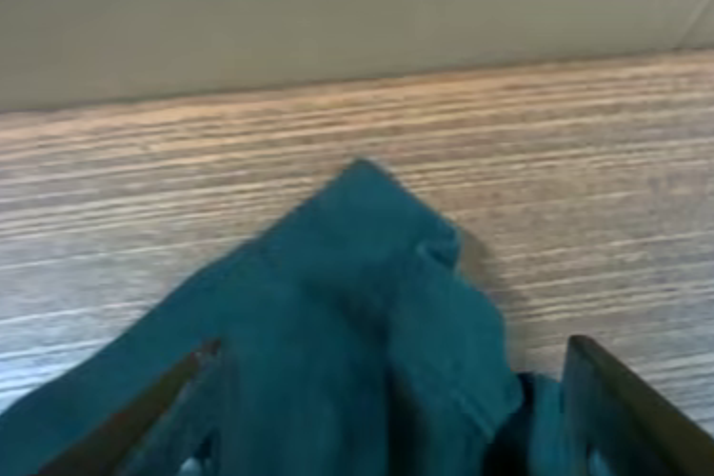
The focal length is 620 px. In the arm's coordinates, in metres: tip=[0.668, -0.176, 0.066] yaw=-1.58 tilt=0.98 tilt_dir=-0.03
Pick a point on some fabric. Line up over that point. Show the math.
Fabric: at (358, 393)
Where the gripper would land: (390, 418)
Offset right in the picture ≈ -0.008 m
Offset up in the picture ≈ 0.006 m
Picture right, in the arm's axes = (cos(yaw), sin(yaw)) = (cos(-1.58), sin(-1.58)) = (-0.009, -1.000)
Picture up, in the arm's axes = (-sin(yaw), cos(yaw)) = (1.000, -0.009)
Move = offset right × picture right + offset up × picture up = -0.008 × (-0.009, -1.000) + 0.006 × (1.000, -0.009) = (0.006, 0.008) m
Goal = tip + move = (0.668, -0.176) + (0.006, 0.008) = (0.674, -0.168) m
Length of the move = √(0.006² + 0.008²) = 0.010 m
Lined up before the move (within 0.02 m)? 0.010 < 0.02, so yes
